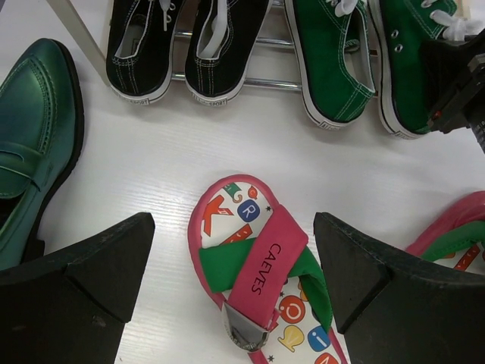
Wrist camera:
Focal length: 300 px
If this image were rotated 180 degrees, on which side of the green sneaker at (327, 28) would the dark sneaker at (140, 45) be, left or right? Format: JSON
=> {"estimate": "right"}
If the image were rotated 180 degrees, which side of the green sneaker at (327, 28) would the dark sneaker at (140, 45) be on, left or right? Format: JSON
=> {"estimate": "right"}
